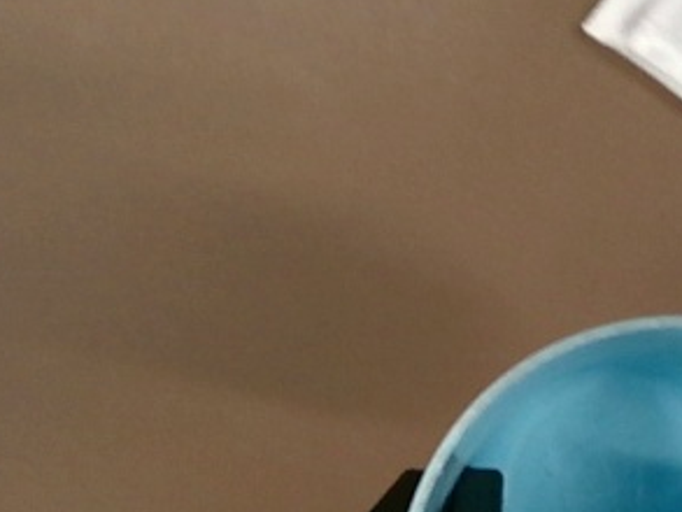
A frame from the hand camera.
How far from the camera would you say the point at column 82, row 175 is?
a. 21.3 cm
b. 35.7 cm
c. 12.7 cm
b
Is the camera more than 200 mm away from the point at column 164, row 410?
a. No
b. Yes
b
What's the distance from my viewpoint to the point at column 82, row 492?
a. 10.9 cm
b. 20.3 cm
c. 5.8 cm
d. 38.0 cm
d
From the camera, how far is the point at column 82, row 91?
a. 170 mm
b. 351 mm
b
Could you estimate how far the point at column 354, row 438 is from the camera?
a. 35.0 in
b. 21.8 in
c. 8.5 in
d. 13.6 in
d
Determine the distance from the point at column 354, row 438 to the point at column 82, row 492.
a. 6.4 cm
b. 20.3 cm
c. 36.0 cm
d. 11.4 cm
d
